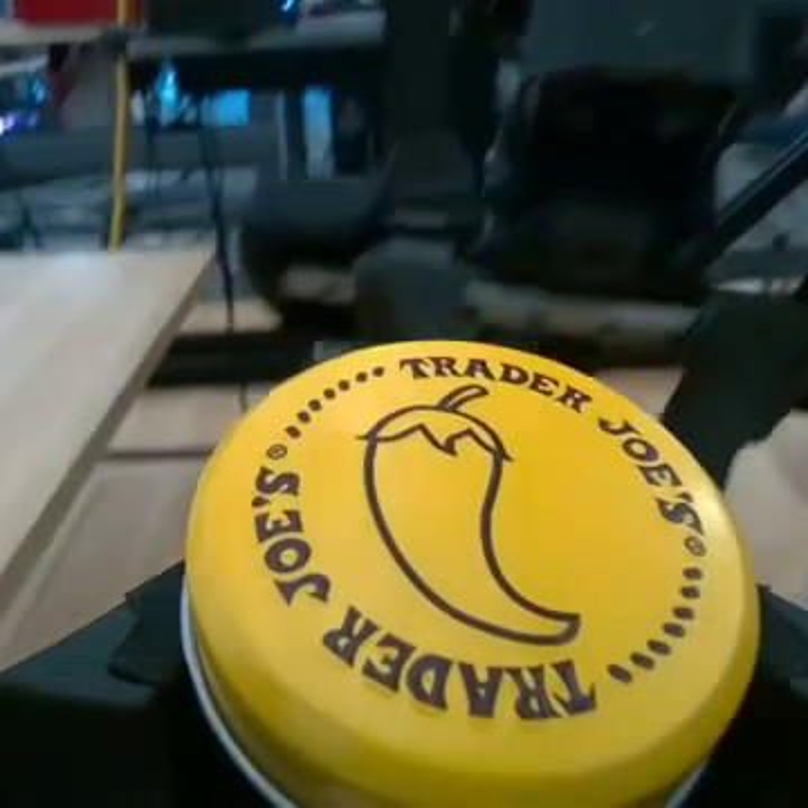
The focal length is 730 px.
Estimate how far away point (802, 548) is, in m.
0.40
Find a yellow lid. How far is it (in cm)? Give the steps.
Pixel: (476, 598)
Edges: (189, 574), (750, 574)
Apparent size = 750 - 189 = 561 px
Physical size ≈ 4.6 cm
Distance from the camera = focal length × physical size / apparent size = 730 × 4.6 / 561 = 6.0 cm
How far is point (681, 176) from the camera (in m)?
0.18
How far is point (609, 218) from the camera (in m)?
0.18
